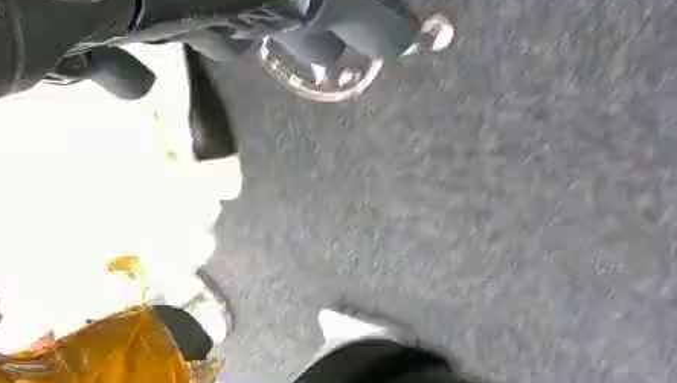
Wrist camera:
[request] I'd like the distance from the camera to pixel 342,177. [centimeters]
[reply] About 84.6 centimeters.
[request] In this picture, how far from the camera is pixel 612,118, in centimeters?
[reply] About 62.7 centimeters.
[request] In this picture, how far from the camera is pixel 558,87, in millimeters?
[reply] About 644 millimeters.
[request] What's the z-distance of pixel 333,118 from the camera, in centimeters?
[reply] About 81.2 centimeters.
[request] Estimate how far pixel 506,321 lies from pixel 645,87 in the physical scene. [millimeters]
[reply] About 311 millimeters.
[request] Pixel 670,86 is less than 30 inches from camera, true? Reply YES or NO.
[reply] YES.
